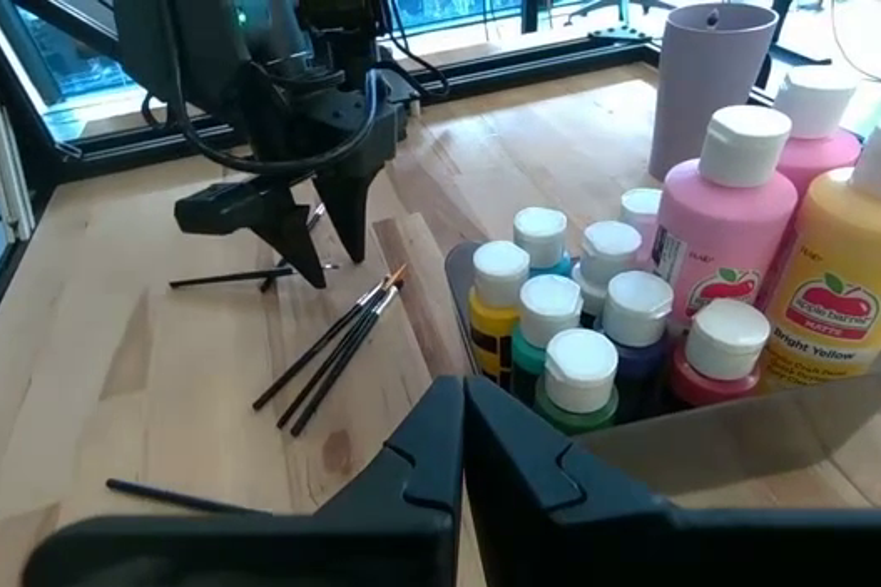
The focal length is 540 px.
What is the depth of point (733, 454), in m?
0.246
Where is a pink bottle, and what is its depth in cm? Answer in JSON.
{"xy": [728, 206], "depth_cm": 21.3}
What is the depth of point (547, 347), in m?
0.220
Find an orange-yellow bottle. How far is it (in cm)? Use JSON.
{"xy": [861, 261], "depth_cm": 20.3}
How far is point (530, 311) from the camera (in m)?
0.236
